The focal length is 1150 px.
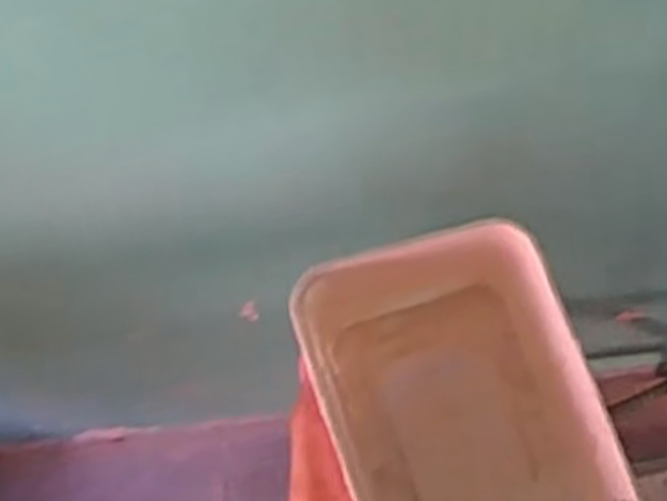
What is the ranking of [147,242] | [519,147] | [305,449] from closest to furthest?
[305,449], [519,147], [147,242]

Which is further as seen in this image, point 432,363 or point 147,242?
point 147,242

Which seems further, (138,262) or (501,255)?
(138,262)

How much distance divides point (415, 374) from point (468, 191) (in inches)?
19.75

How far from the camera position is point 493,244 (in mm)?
522

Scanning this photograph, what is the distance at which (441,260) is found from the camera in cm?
53.0

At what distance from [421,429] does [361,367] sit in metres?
0.041

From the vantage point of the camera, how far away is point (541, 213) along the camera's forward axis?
1127 millimetres

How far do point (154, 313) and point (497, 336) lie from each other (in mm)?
1147

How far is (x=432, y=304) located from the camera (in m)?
0.539

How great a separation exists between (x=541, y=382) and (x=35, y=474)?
1.712m

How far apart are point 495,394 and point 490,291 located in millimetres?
50

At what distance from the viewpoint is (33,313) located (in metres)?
1.479

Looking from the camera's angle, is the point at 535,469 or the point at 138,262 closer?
the point at 535,469

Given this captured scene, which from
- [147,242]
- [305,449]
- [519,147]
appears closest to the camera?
[305,449]

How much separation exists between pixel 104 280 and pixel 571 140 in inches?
28.17

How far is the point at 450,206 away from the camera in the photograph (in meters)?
1.035

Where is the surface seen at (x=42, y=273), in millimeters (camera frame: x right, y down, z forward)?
(-340, 29, 1427)

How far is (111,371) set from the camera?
1716 mm

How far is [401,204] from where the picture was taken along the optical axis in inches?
40.35

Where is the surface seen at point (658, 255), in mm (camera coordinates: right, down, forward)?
(383, 4, 1318)

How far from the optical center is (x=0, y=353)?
1.532 metres

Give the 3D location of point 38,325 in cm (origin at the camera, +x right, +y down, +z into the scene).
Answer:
(-36.4, 9.6, 150.2)
